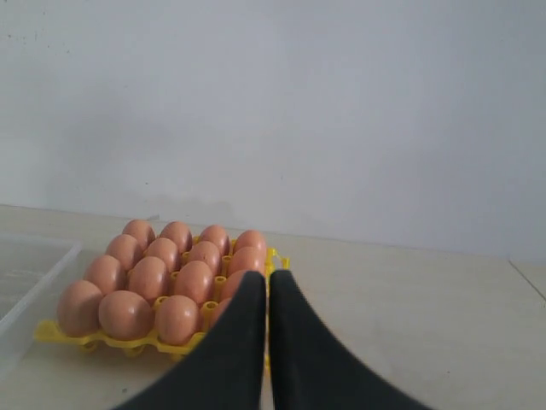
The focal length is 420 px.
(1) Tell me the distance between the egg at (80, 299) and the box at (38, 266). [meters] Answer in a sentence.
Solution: That's roughly 0.154 meters.
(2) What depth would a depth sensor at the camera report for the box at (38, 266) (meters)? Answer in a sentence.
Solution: Its depth is about 0.514 meters.
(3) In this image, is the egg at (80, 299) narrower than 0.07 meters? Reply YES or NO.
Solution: YES
